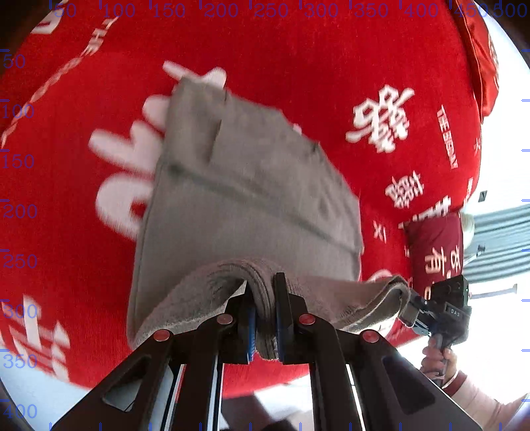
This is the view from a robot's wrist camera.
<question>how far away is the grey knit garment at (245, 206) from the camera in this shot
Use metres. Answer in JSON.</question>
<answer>{"estimate_m": 0.237}</answer>
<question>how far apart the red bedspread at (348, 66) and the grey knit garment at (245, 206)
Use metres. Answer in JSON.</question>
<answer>{"estimate_m": 0.314}</answer>
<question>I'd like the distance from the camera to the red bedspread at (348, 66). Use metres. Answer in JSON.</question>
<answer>{"estimate_m": 0.263}</answer>
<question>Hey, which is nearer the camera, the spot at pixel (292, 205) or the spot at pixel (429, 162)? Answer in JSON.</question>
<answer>{"estimate": "spot at pixel (292, 205)"}</answer>
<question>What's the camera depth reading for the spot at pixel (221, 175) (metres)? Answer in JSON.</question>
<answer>{"estimate_m": 0.219}</answer>
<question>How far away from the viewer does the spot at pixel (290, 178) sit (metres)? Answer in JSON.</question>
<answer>{"estimate_m": 0.290}</answer>
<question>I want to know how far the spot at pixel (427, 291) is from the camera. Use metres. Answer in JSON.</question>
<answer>{"estimate_m": 0.691}</answer>
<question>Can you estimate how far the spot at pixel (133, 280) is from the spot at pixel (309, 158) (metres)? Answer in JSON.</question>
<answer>{"estimate_m": 0.352}</answer>
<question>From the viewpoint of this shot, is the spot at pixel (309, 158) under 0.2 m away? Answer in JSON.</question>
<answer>{"estimate": false}</answer>
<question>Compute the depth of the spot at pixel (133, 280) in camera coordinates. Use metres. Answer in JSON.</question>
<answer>{"estimate_m": 0.149}</answer>
